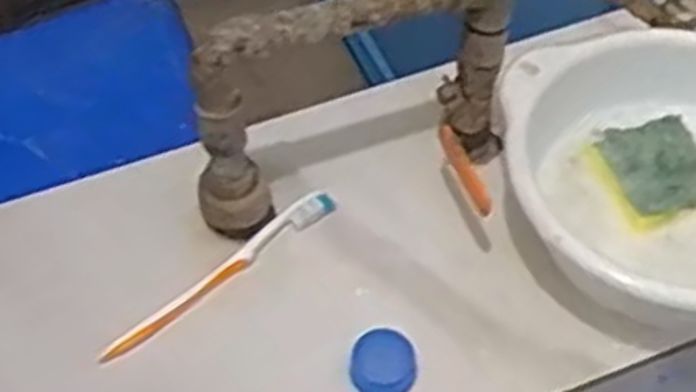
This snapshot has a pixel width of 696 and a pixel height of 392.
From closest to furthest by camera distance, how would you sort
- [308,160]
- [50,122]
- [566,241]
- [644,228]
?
[566,241]
[644,228]
[308,160]
[50,122]

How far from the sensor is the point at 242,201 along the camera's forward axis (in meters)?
0.642

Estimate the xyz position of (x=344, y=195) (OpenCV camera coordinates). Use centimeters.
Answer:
(-0.2, -0.1, 71.1)

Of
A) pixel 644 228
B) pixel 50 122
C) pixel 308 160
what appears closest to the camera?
pixel 644 228

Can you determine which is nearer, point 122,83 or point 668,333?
point 668,333

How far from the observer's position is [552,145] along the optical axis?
26.76 inches

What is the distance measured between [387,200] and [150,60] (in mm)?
288

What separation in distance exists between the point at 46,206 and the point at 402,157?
0.791 feet

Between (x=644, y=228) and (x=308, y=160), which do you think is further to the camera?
(x=308, y=160)

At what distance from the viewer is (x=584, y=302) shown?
0.627 metres

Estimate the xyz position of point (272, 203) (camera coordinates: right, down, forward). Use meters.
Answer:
(-0.049, 0.005, 0.673)

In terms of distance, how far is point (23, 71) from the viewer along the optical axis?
89.6cm

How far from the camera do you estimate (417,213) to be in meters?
0.711

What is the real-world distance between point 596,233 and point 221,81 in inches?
9.74

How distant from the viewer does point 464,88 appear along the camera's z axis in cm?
65.6

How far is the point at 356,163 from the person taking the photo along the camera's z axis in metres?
0.720

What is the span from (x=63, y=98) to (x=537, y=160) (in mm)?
422

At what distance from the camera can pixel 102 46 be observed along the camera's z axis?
89.9 centimetres

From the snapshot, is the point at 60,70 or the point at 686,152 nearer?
the point at 686,152

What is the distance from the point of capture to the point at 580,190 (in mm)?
655

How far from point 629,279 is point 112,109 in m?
0.484

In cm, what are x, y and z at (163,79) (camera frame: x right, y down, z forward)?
(-15.6, -9.9, 88.2)

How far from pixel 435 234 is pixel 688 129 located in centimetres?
18.0
